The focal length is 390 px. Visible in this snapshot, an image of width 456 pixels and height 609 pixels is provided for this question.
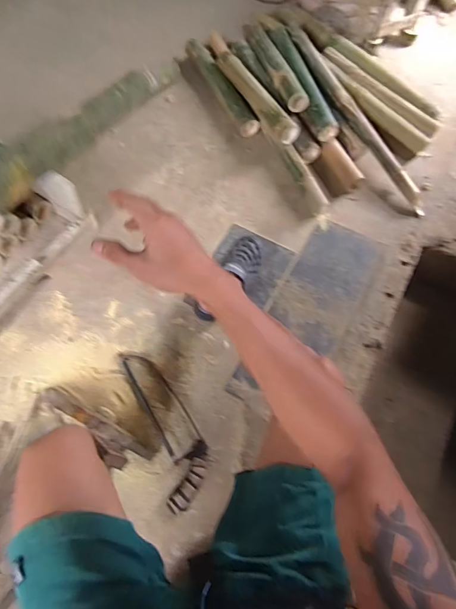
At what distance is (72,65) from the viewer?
1372 millimetres

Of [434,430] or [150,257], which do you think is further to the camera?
[434,430]

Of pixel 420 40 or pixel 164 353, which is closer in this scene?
pixel 164 353

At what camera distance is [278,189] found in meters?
1.234

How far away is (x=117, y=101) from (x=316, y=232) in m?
0.644

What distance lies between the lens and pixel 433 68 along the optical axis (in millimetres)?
1572

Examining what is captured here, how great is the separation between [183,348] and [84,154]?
27.27 inches

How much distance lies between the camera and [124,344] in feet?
3.288

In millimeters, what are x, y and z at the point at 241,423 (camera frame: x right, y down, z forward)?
(34, 286, 928)

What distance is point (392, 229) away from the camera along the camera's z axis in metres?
1.164

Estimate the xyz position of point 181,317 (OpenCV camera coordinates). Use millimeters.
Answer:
(-123, 36, 1032)

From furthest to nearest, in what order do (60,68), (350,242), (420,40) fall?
(420,40)
(60,68)
(350,242)

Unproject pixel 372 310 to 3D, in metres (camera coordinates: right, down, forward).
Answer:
(0.395, 0.017, 1.052)

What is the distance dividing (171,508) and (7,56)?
1.582 meters

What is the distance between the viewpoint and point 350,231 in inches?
45.75

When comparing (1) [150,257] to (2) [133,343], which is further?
(2) [133,343]

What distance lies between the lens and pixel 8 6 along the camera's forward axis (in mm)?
1503

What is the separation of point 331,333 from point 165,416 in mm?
470

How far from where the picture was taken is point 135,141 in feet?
4.275

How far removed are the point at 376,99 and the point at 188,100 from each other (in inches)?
25.65

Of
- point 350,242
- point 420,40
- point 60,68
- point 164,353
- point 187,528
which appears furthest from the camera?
point 420,40

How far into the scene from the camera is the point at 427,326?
1334mm

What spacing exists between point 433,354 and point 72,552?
4.092ft
